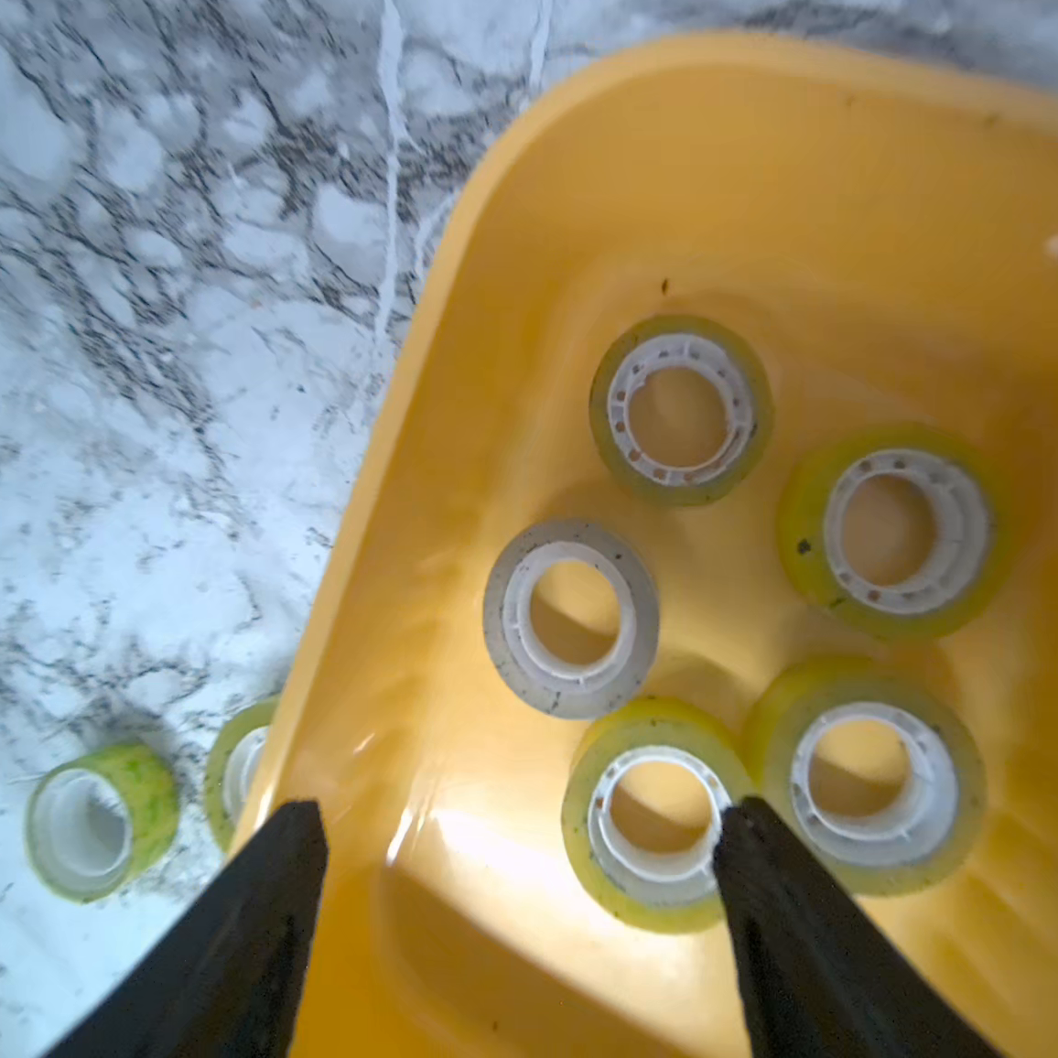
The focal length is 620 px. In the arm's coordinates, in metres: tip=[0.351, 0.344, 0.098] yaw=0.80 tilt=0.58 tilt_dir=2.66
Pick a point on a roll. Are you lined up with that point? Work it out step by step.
Roll: at (132, 796)
Going straight down, the gripper lands at: (576, 725)
Offset right in the picture ≈ -0.134 m
Offset up in the picture ≈ -0.026 m
Picture right, in the arm's axes = (cos(yaw), sin(yaw)) = (cos(0.80), sin(0.80)) = (0.697, 0.717)
Picture up, in the arm's axes = (-sin(yaw), cos(yaw)) = (-0.717, 0.697)
Move = offset right × picture right + offset up × picture up = -0.134 × (0.697, 0.717) + (-0.026) × (-0.717, 0.697) = (-0.075, -0.114) m
New position = tip + move = (0.351, 0.344) + (-0.075, -0.114) = (0.276, 0.230) m
Length of the move = √((-0.075)² + (-0.114)²) = 0.136 m
Lined up (within 0.02 m)? 0.136 ≥ 0.02, so no
